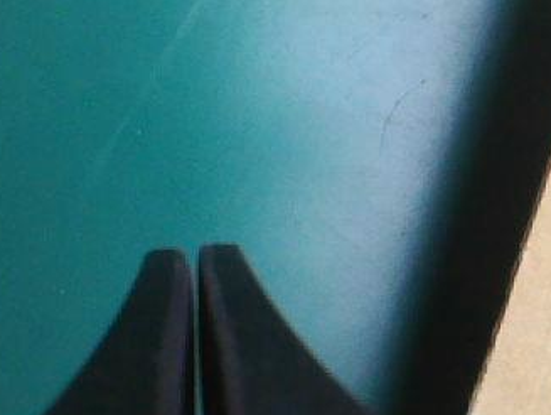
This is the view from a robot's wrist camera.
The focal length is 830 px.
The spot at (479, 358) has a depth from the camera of 29 cm.
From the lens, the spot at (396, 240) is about 28 cm away.
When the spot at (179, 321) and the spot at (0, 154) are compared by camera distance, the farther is the spot at (0, 154).
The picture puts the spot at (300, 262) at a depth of 28 cm.
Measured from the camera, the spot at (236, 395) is 8 cm away.
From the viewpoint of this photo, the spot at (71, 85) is 26 cm away.
